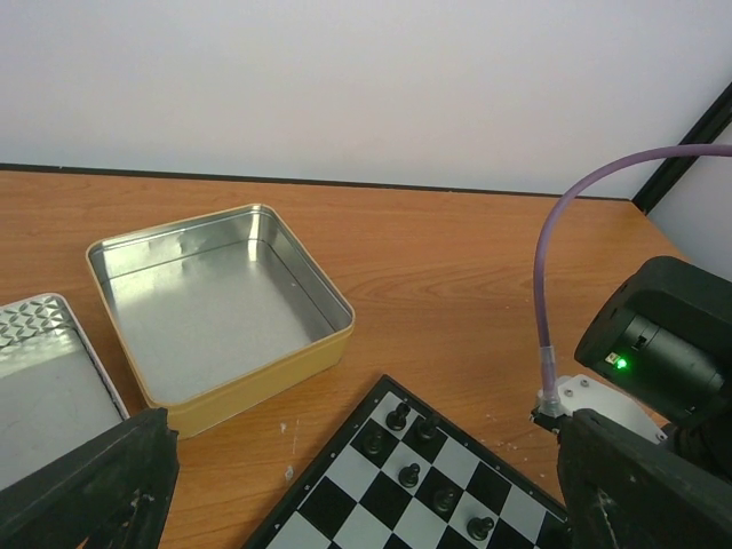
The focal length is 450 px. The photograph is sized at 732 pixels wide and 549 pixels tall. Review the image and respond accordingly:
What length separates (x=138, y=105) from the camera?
0.517m

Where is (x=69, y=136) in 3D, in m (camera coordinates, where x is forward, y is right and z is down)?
(0.525, -0.348, -0.165)

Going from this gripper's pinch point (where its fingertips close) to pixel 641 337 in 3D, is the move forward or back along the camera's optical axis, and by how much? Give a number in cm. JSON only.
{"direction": "forward", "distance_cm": 11.8}

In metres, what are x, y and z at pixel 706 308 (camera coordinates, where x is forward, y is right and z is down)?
(0.196, 0.153, 0.014)

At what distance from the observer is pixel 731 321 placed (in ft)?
0.632

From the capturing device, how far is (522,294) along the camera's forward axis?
565 millimetres

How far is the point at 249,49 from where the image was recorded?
499 mm

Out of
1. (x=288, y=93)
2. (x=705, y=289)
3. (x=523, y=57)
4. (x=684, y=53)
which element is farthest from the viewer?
(x=684, y=53)

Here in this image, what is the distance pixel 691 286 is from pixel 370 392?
0.860 feet

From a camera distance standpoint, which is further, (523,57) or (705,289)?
(523,57)

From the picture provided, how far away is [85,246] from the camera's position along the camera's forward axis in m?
0.455

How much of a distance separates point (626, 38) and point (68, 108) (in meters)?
0.709

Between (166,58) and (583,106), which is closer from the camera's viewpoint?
(166,58)

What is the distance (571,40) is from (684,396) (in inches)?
21.12

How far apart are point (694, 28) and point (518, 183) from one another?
12.05 inches

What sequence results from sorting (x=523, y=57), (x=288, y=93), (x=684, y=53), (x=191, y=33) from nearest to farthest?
(x=191, y=33)
(x=288, y=93)
(x=523, y=57)
(x=684, y=53)

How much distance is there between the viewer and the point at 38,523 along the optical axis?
0.060m

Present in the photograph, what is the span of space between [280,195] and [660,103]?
615 millimetres

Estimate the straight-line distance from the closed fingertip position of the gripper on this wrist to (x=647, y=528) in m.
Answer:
0.051

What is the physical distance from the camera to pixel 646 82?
664 mm

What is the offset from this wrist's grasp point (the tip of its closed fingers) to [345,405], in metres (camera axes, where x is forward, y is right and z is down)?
(0.308, -0.016, 0.082)

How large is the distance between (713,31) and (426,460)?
0.712 m

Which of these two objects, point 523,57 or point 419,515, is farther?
point 523,57

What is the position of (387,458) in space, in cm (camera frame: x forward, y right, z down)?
(7.0, 0.4, 2.9)

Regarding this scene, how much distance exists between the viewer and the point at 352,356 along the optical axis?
44.1cm

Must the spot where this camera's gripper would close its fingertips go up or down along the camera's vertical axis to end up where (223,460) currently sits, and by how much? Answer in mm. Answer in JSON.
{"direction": "down", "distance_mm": 108}

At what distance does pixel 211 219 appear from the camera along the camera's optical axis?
0.453 meters
